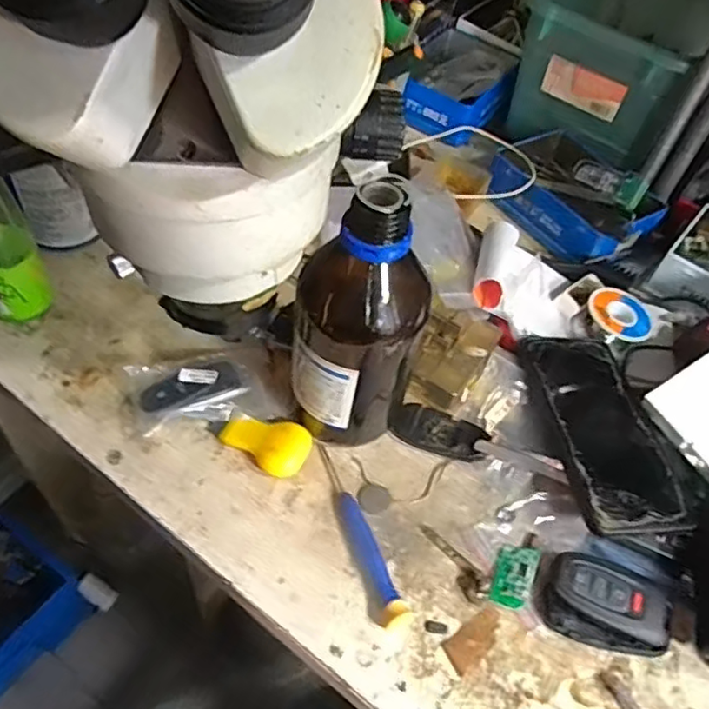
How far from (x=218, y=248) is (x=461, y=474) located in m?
0.252

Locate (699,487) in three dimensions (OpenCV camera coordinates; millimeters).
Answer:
(235, 90, 421)

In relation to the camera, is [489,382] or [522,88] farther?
[522,88]

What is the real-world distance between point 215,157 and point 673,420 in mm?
353

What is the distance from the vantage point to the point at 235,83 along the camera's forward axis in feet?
0.563

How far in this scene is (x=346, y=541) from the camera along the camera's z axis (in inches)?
15.17

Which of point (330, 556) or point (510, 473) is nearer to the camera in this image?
point (330, 556)

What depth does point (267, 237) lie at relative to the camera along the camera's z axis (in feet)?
0.807

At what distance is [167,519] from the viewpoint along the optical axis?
1.253ft

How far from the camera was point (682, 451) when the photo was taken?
1.407ft

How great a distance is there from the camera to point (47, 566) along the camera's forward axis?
1.026m

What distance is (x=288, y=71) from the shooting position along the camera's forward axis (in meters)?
0.175

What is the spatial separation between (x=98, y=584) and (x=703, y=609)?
3.052 feet

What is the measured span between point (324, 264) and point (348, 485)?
0.496 ft

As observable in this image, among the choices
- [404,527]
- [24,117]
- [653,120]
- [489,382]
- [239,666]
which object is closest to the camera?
[24,117]

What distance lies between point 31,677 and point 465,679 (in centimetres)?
87.4

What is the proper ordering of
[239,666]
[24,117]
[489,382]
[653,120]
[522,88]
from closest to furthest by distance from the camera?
1. [24,117]
2. [489,382]
3. [653,120]
4. [522,88]
5. [239,666]

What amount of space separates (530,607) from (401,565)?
0.263ft

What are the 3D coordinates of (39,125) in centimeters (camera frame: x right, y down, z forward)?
(-8.7, -6.3, 17.0)

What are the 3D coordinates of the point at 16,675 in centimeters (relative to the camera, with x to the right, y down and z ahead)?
(-51.2, 48.7, 94.0)

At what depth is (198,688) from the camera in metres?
0.941

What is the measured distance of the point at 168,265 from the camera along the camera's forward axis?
0.253 meters

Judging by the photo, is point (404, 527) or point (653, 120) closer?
point (404, 527)
